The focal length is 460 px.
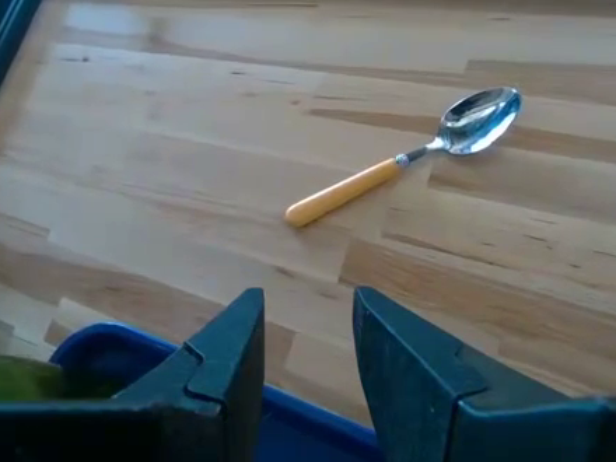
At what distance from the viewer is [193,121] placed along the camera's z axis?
0.433 metres

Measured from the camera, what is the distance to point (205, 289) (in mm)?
381

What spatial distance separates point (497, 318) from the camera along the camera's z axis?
1.058 feet

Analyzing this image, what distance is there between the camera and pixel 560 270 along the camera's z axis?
321 millimetres

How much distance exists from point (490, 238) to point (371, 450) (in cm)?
16.8

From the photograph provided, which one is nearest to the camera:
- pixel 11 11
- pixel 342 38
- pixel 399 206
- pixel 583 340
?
pixel 583 340

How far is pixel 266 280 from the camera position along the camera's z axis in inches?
14.56

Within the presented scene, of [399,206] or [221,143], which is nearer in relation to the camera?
[399,206]

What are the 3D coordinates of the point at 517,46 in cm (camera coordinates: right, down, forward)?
(16.4, -14.6, 37.1)

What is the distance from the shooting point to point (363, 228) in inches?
14.27

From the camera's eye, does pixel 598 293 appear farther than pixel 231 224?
No

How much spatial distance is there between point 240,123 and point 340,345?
21.8 centimetres

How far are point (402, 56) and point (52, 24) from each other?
1.419 feet

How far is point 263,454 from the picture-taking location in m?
0.329

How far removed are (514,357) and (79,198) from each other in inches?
16.16

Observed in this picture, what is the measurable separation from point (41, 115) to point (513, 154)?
48.5 cm

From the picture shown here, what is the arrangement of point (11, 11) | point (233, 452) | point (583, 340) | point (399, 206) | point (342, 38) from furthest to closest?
point (11, 11) → point (342, 38) → point (399, 206) → point (583, 340) → point (233, 452)

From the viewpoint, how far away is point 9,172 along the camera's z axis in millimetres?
481

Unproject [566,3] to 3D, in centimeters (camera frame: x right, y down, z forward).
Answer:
(20.1, -17.8, 37.0)

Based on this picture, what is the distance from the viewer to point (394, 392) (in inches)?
3.22

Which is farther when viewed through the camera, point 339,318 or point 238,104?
point 238,104

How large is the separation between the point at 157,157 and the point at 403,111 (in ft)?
0.765

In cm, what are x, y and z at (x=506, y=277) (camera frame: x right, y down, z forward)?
(13.7, 3.3, 32.8)
